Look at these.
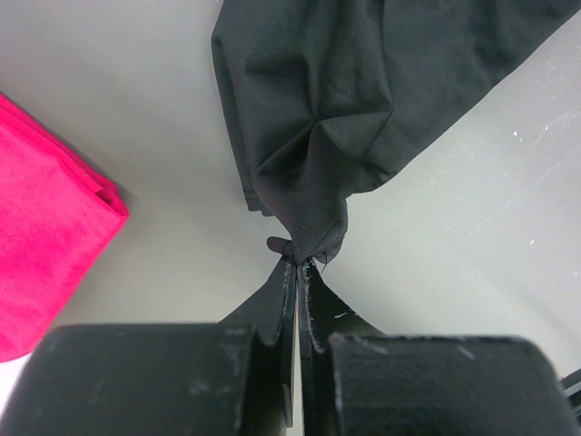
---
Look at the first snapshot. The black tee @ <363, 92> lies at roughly 24.8 centimetres from the camera.
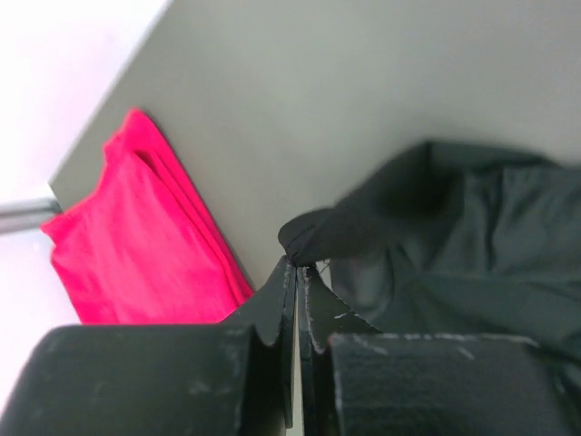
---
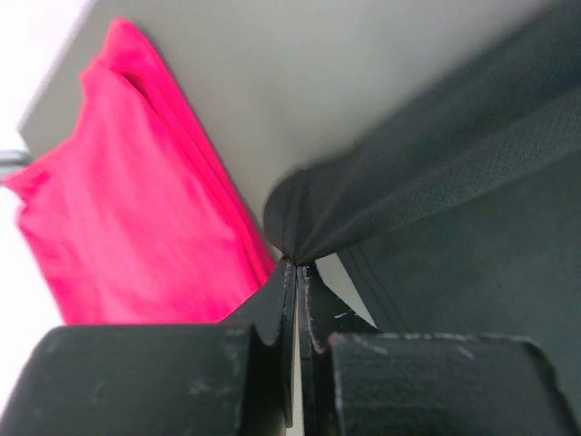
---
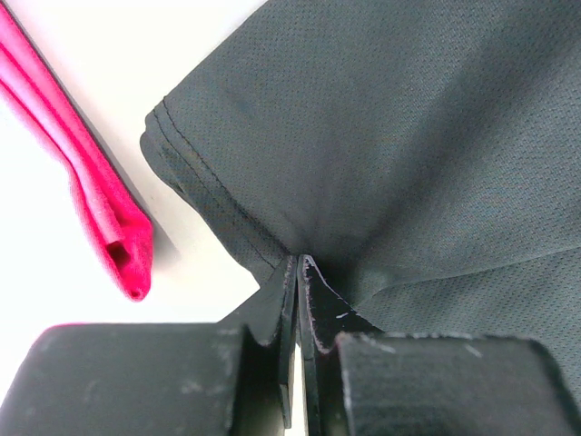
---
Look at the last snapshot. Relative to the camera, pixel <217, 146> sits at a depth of 14.2 centimetres.
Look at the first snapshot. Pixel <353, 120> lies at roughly 25.4 centimetres from the camera.
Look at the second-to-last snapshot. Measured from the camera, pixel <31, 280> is 37.4 centimetres away.
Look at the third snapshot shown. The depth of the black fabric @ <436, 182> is 18.6 centimetres.
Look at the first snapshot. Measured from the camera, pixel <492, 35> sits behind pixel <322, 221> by 6.5 centimetres.
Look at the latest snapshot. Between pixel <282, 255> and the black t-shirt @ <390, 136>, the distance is 6.7 centimetres.
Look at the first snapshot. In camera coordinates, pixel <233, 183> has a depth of 28.7 centimetres.
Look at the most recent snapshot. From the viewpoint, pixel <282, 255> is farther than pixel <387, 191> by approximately 2.5 centimetres.
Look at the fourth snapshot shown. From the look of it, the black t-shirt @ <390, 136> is 12.2 centimetres from the camera.
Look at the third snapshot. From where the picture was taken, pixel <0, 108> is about 34.3 centimetres away.
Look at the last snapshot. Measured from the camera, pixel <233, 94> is 13.3 centimetres away.
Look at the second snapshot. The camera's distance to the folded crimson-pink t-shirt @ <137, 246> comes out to 35.4 centimetres.
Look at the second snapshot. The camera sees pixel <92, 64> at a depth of 33.9 centimetres.
